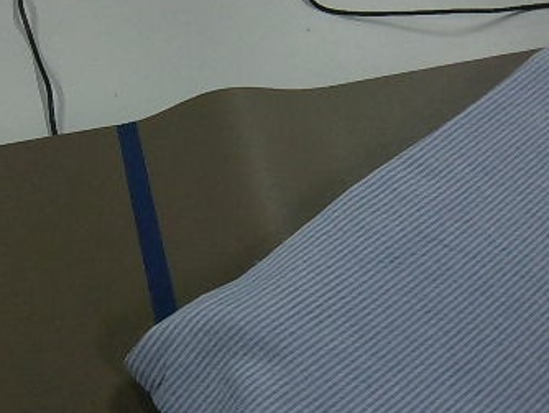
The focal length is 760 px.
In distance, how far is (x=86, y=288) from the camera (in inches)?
12.61

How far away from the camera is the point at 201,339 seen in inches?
11.07

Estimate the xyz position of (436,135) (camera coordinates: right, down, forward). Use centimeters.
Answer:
(7.2, -3.1, 35.0)

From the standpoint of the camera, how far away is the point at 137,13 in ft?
1.893

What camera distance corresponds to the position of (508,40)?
57.9 centimetres

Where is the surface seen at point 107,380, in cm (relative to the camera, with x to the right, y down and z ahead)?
(-6.6, 6.9, 29.8)

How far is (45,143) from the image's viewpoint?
364 mm

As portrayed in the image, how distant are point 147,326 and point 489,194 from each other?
158 millimetres

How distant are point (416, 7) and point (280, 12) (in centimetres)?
10.3

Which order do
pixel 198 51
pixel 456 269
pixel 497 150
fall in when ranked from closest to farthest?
pixel 456 269
pixel 497 150
pixel 198 51

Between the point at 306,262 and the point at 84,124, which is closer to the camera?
the point at 306,262

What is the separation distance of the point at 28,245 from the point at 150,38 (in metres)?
0.272

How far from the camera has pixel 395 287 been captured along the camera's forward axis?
30.7cm

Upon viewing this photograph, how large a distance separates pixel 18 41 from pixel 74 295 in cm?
30.3

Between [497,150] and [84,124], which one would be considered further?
[84,124]

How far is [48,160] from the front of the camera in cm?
35.8

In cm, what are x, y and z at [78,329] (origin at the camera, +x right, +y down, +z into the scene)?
(-8.1, 5.1, 30.9)

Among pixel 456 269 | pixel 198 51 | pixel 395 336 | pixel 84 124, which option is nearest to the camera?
pixel 395 336

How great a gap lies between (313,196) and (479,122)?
8.2 cm

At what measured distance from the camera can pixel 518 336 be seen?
12.34 inches

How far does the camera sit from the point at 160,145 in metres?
0.365

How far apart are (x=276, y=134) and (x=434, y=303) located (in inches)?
4.55

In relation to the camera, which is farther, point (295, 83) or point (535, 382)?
point (295, 83)
